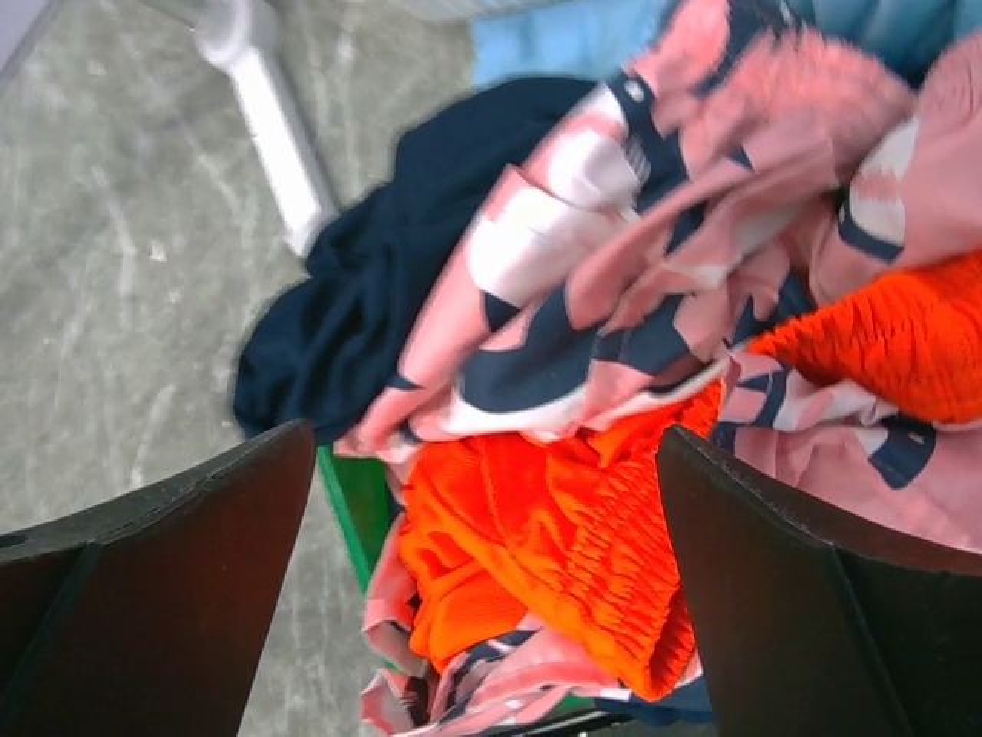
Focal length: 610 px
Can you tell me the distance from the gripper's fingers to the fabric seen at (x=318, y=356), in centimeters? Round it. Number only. 13
